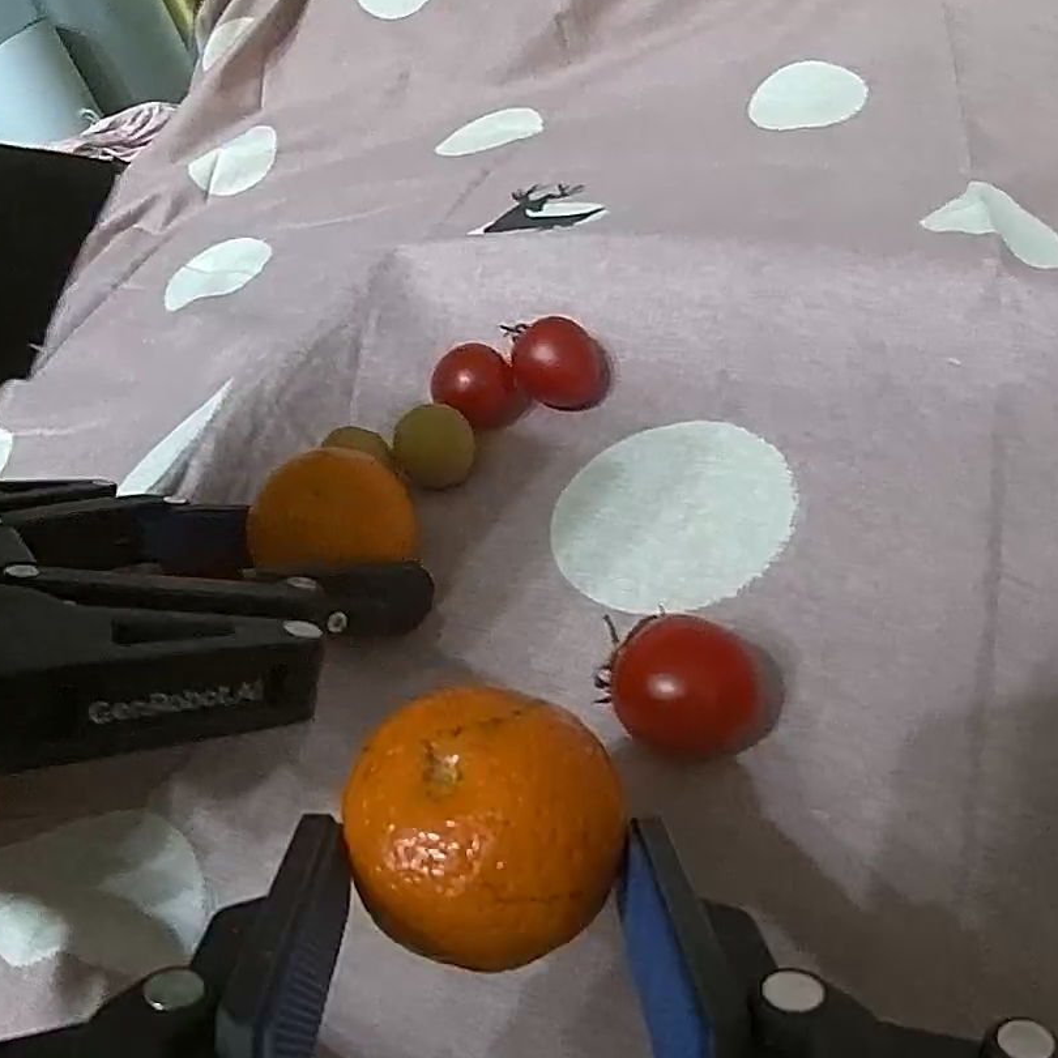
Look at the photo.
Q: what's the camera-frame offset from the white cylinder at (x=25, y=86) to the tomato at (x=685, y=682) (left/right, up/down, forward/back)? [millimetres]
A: right 686, down 773, back 622
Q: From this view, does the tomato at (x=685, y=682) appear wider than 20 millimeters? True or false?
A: true
